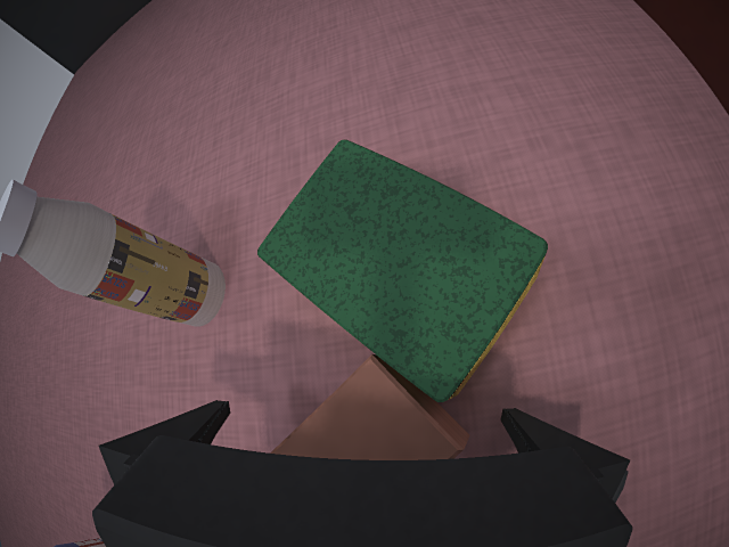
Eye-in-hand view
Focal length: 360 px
- TCP correction for the bottle at (108,258) (centimeters; positive means right and down): (-11.3, -6.1)
- the bottle at (108,258) axial distance ahead of gripper (centimeters): 0.9
- the sponge at (404,264) camera depth (centimeters): 12.8
- jaw tips to point (335,13) forward along the gripper's axis (centimeters): 17.5
- finger alignment to the sponge at (404,264) (centimeters; use signs: + is right and down): (1.4, -5.8)
